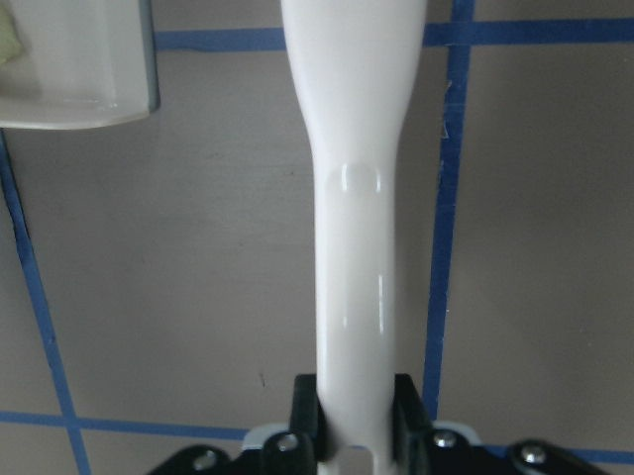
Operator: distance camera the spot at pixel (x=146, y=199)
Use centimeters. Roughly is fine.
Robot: Its depth is about 25 cm.
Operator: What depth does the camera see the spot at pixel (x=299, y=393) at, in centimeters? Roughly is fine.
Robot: 14 cm.
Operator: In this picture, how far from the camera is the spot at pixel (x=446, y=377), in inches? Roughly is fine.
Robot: It's roughly 11 in from the lens.
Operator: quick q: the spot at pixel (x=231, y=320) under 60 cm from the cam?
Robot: yes
